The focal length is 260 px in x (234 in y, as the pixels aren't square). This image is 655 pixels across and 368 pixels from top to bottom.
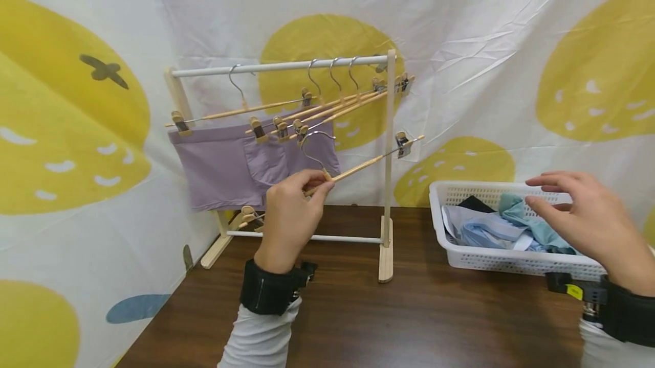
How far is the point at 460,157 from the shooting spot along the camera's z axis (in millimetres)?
661

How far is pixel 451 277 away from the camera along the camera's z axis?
559 mm

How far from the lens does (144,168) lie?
0.480 metres

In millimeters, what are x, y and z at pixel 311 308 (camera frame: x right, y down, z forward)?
(-38, 259, 497)

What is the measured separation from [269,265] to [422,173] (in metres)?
0.516

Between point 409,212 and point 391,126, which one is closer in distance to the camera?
point 391,126

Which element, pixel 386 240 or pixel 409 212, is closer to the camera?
pixel 386 240

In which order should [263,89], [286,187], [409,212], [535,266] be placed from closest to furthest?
1. [286,187]
2. [535,266]
3. [263,89]
4. [409,212]

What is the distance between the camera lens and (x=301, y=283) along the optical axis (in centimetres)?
33.3

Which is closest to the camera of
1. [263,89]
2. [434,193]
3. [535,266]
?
[535,266]

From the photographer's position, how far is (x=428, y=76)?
1.870ft

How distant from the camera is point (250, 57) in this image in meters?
0.569

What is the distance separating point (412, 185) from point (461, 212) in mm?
145

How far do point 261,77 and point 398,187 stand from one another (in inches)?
18.22

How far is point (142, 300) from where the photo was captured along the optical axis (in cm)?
49.6

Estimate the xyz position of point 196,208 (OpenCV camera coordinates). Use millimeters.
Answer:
(-309, 58, 599)

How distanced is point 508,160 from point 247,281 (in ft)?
2.170

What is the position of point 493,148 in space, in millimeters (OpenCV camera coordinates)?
(386, -97, 631)

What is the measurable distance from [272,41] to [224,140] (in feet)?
0.796

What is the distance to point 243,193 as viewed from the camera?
624 mm

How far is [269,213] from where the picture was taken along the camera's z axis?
0.330 metres

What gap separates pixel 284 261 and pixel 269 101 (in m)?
0.443
